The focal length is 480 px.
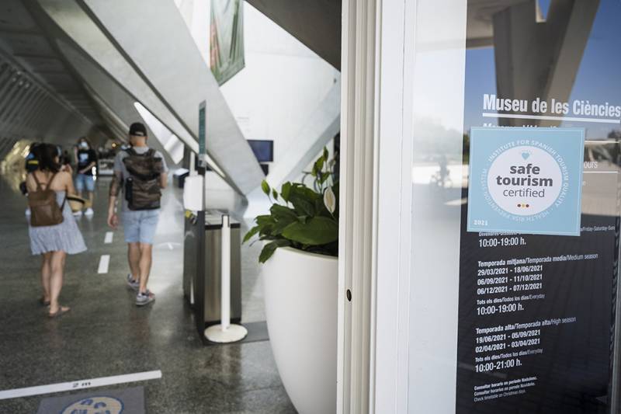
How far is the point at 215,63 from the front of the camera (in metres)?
10.3

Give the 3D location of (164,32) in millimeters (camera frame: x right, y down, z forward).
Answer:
(-1968, -2349, 6469)

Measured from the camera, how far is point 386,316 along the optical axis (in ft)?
5.74

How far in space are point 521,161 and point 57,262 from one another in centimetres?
427

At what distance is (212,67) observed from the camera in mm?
11250

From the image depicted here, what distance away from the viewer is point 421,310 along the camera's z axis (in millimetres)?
1789

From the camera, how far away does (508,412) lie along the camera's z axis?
1.89m

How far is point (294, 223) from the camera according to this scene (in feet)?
8.77

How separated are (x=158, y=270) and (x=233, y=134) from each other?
148 inches

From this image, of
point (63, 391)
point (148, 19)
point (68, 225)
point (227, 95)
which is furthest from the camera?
point (227, 95)

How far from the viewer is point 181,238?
356 inches

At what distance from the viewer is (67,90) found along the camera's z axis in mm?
27344

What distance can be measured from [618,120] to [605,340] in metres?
0.89

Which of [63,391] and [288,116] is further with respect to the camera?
[288,116]

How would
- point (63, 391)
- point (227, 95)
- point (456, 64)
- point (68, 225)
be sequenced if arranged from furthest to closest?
point (227, 95)
point (68, 225)
point (63, 391)
point (456, 64)

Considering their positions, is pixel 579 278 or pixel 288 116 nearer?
pixel 579 278

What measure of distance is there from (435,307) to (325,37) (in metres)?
3.48

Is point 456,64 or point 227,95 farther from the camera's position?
point 227,95

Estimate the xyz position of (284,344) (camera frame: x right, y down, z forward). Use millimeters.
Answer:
(-150, 794, 2781)

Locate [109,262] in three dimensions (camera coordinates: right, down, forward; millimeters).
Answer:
(-2889, 801, 6898)

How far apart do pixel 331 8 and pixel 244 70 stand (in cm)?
1452

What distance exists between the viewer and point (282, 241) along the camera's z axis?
111 inches

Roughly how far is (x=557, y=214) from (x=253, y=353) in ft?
8.66
